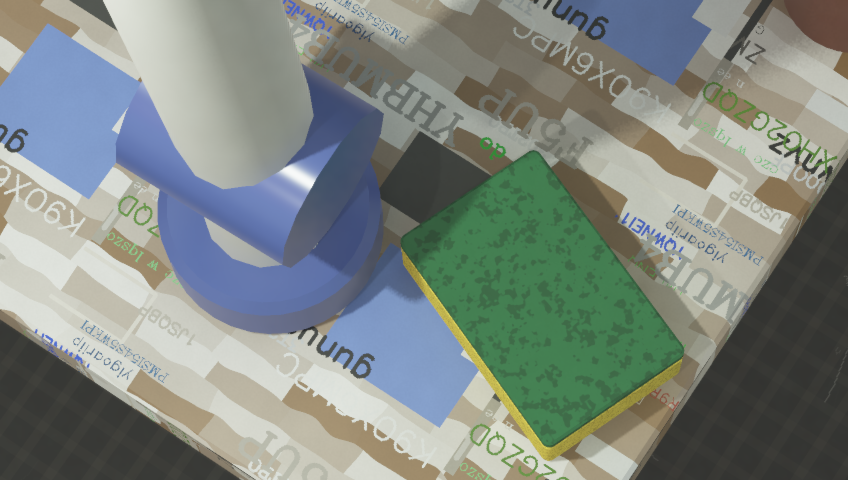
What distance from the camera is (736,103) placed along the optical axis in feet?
3.60

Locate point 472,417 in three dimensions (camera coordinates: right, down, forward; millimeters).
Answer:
(18, 66, 1065)

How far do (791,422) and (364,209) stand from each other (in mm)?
715

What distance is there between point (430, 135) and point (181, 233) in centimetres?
10.9

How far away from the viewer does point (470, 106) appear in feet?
3.61

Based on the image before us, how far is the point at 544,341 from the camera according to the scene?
1.04 meters

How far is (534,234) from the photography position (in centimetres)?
105.3

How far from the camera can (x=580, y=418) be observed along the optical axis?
3.389ft

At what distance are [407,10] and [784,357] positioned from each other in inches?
26.51

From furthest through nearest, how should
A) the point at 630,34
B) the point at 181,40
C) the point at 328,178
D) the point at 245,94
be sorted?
the point at 630,34
the point at 328,178
the point at 245,94
the point at 181,40

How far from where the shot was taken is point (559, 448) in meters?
1.05

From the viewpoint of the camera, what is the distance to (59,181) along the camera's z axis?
1.10 meters

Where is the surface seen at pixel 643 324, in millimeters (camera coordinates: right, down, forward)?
(80, 31, 1042)

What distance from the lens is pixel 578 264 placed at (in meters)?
1.05

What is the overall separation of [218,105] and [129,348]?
0.24 m

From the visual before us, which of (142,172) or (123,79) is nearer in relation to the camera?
(142,172)

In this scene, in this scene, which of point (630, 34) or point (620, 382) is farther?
point (630, 34)

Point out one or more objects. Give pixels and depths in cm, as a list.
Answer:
- sponge (541, 305): 104.5 cm
